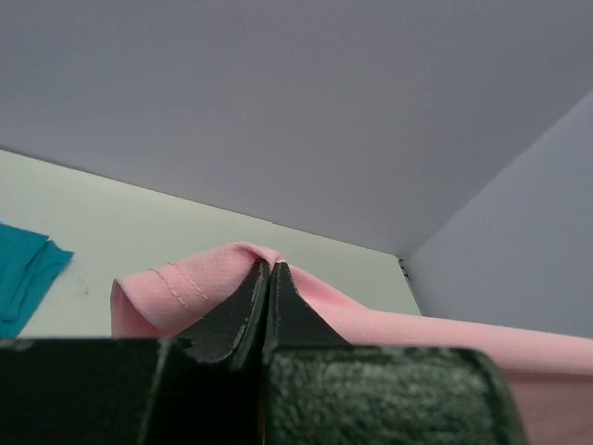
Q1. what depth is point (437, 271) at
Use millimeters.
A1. Approximately 1124 millimetres.

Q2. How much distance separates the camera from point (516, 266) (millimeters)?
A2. Approximately 933 millimetres.

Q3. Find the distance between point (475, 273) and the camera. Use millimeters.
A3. Approximately 1021 millimetres.

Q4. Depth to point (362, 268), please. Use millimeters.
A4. Approximately 1048 millimetres.

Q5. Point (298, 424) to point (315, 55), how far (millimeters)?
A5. Approximately 723 millimetres.

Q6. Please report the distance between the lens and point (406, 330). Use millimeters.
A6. Approximately 150 millimetres.

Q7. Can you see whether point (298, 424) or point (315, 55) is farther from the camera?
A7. Point (315, 55).

